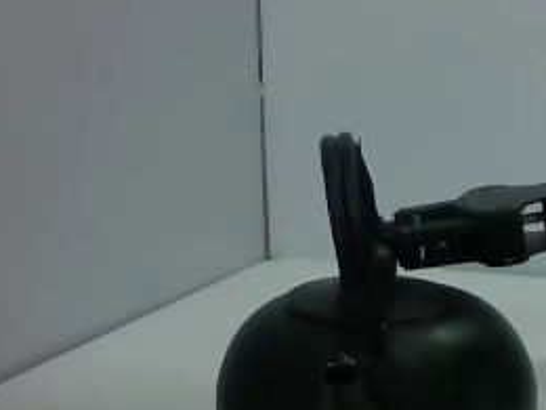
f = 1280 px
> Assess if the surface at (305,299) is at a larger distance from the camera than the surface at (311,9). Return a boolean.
False
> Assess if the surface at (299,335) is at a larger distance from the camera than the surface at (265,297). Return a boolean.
False
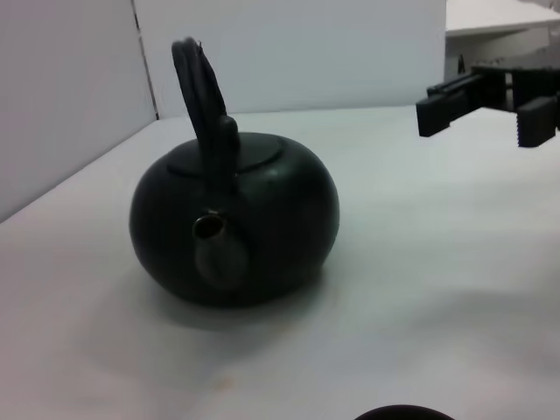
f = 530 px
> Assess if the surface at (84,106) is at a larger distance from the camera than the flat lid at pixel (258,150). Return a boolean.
True
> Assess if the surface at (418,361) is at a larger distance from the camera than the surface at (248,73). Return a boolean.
False
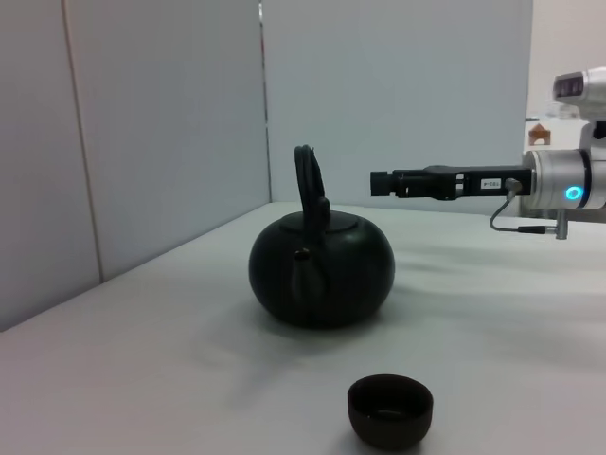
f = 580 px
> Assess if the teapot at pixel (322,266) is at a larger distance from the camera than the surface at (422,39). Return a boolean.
False
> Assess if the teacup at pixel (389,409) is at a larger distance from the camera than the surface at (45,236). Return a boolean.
False
